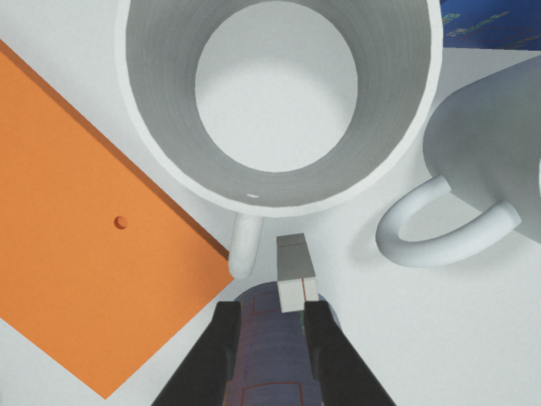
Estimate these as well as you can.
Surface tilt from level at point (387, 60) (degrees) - 90°
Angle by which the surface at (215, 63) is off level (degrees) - 0°
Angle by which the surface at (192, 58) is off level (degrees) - 90°
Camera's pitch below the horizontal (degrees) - 77°
